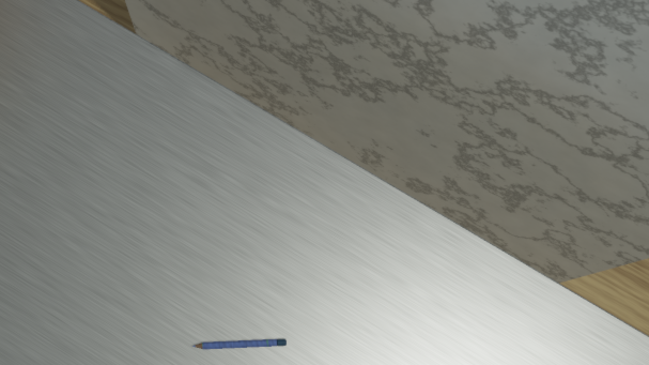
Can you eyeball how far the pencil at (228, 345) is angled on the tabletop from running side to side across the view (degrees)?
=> 4
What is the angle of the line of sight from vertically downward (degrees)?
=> 13
